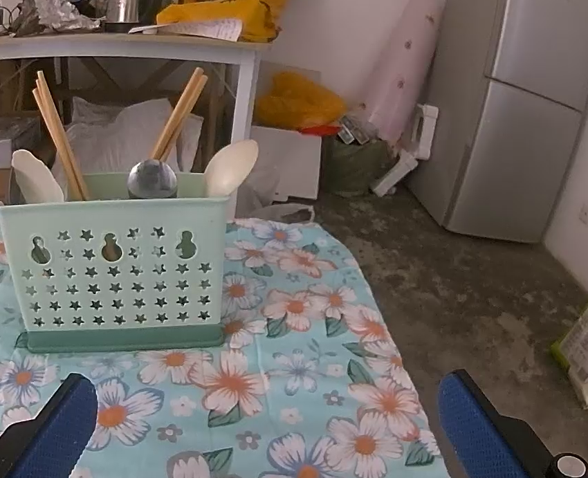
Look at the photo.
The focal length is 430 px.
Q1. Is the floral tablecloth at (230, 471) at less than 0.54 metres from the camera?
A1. yes

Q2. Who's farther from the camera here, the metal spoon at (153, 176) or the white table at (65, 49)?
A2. The white table sits farther back.

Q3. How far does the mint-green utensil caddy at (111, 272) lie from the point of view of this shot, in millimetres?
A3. Roughly 311 millimetres from the viewpoint.

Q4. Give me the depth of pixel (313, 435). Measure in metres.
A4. Around 0.298 metres.

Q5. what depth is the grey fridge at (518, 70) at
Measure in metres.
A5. It's 1.499 metres away.

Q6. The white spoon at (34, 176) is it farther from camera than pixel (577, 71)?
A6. no

